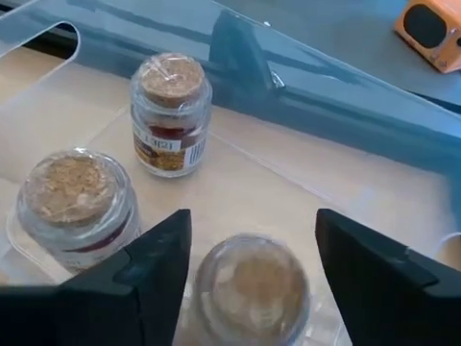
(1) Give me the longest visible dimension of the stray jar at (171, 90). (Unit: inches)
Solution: roughly 2.6 in
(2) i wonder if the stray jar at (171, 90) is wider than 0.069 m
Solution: nope
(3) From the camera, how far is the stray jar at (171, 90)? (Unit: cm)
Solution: roughly 13.5 cm
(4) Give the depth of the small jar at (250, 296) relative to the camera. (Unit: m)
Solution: roughly 0.093 m
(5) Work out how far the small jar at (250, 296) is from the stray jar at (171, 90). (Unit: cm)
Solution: roughly 9.0 cm
